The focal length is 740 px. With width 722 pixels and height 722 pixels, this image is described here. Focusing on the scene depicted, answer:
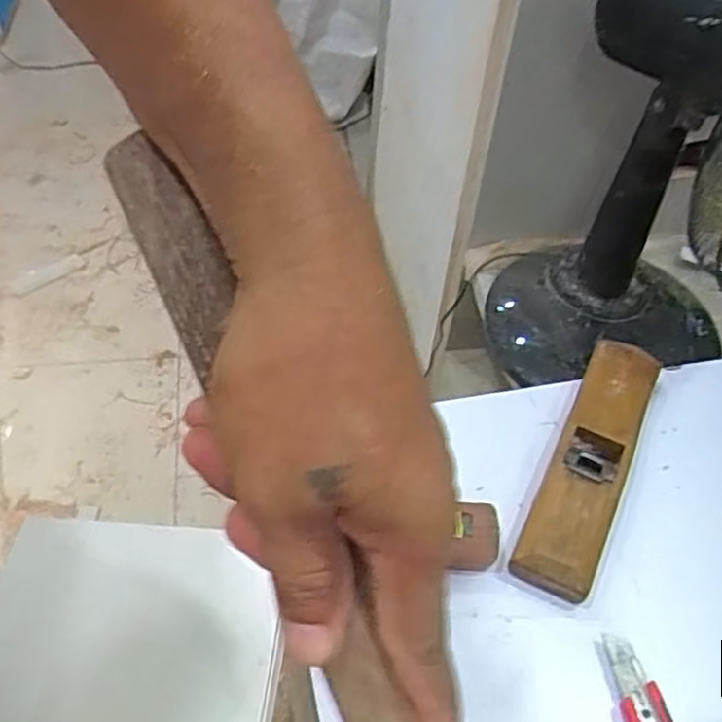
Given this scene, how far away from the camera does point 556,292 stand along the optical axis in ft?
3.003

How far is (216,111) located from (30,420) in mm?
1571

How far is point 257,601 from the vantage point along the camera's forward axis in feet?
1.203

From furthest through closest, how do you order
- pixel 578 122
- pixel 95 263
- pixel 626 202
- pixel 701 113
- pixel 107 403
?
pixel 95 263
pixel 107 403
pixel 578 122
pixel 626 202
pixel 701 113

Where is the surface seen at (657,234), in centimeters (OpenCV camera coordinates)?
(40.9, -17.5, 101.6)

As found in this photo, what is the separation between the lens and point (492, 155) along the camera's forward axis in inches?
39.17

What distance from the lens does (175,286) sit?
25.3cm

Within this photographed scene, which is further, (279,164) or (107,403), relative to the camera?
(107,403)

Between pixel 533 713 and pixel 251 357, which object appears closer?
pixel 251 357

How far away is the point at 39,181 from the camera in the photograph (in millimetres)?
2201

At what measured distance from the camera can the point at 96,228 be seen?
208.0 centimetres

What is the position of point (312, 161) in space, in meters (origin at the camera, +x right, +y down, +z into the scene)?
(-0.013, -0.055, 0.204)

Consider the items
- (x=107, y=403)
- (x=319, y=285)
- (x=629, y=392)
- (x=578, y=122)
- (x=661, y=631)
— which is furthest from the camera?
(x=107, y=403)

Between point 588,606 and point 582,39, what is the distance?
59.1 cm

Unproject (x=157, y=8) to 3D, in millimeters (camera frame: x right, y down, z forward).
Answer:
(-60, -104, 218)

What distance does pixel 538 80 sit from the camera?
2.834ft

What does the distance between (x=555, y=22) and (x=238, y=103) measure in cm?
70.0

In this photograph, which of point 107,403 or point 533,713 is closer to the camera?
point 533,713

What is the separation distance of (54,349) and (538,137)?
1.277 meters

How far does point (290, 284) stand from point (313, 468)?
1.98 inches

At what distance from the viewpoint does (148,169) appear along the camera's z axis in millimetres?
255

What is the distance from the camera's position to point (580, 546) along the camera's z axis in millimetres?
512

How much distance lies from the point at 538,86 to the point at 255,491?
794 millimetres
